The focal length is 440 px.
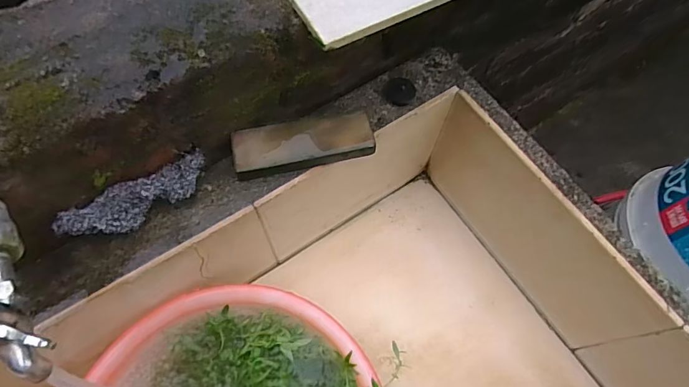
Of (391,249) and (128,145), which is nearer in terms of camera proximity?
(128,145)

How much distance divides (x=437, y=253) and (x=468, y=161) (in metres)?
0.146

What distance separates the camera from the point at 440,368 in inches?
23.12

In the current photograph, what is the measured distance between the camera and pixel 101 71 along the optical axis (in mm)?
373

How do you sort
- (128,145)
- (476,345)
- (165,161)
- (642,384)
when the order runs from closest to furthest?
(128,145) → (165,161) → (642,384) → (476,345)

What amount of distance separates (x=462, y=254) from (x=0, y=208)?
0.539 meters

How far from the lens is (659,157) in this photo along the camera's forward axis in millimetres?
1309

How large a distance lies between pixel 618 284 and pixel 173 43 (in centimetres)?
50.1

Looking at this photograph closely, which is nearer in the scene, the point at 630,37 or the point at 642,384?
the point at 642,384

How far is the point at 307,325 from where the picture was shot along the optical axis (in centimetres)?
50.1

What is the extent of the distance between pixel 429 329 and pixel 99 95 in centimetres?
48.5

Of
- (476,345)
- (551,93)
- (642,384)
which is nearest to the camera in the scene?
(642,384)

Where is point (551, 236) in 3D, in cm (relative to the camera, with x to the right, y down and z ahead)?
(24.6, 5.1, 52.1)

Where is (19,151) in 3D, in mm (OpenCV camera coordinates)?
(-253, -33, 340)

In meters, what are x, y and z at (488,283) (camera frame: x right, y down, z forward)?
(0.206, 0.129, 0.626)

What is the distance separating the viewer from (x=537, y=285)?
589 mm

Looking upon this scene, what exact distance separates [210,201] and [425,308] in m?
0.340

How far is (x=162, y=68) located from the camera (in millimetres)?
378

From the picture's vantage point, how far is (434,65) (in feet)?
1.735

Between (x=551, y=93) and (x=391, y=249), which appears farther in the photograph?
(x=551, y=93)

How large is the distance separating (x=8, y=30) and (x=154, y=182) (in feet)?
0.583

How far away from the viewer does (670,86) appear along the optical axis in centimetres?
144.2

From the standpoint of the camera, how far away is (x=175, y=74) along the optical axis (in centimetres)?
37.6
